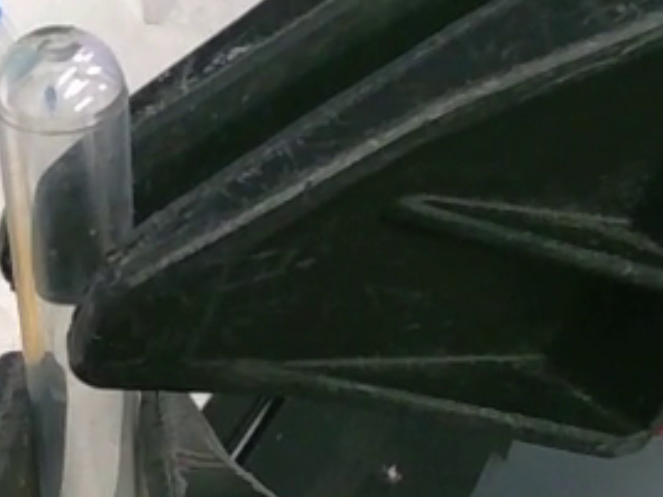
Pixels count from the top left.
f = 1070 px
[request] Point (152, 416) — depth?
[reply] 11.6 cm.
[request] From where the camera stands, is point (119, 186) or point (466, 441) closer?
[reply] Point (119, 186) is closer to the camera.
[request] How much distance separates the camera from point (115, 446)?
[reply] The depth is 12.6 cm.
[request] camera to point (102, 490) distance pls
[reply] The camera is 13.0 cm from point (102, 490).
